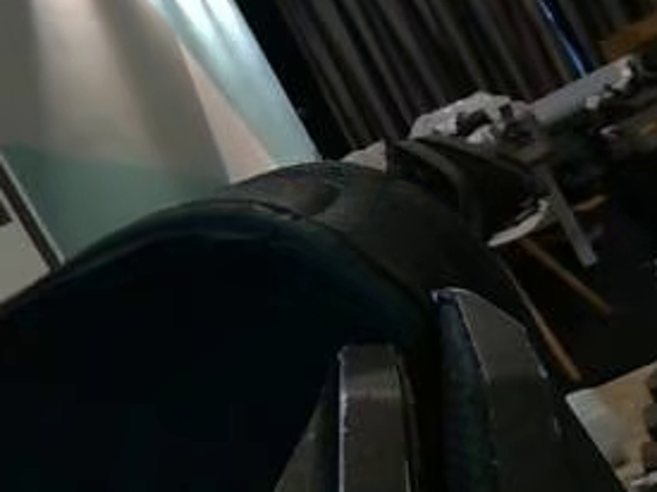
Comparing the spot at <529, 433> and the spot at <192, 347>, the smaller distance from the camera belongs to the spot at <529, 433>.
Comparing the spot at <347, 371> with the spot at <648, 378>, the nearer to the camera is the spot at <347, 371>.
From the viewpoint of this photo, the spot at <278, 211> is 0.122m away.
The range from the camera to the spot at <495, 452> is 0.079m.
